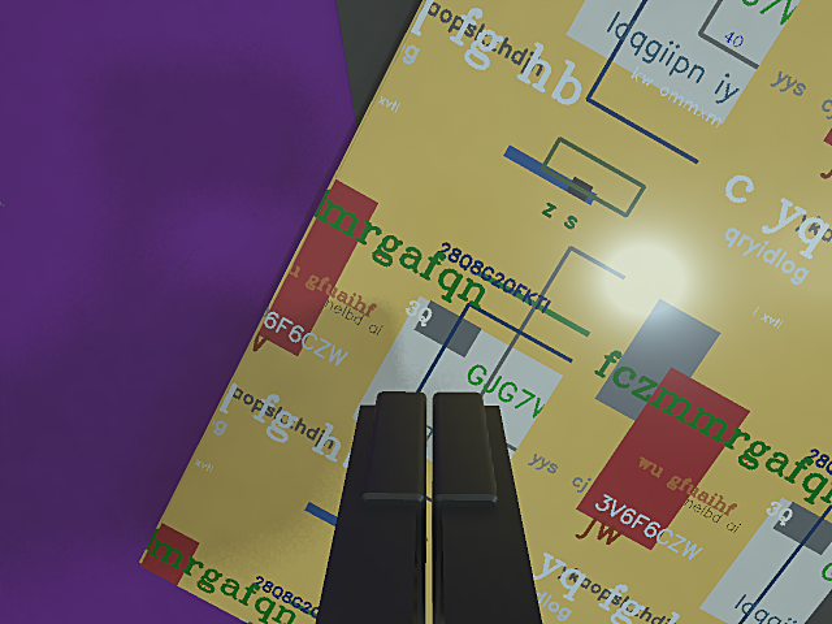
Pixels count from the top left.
Measured sideways from the fingers, the position of the spot at column 37, row 208 is 11 cm to the left.
Measured sideways from the fingers, the position of the book is 3 cm to the right.
Measured sideways from the fingers, the position of the spot at column 176, row 228 is 7 cm to the left.
Measured sideways from the fingers, the position of the spot at column 622, row 449 is 5 cm to the right.
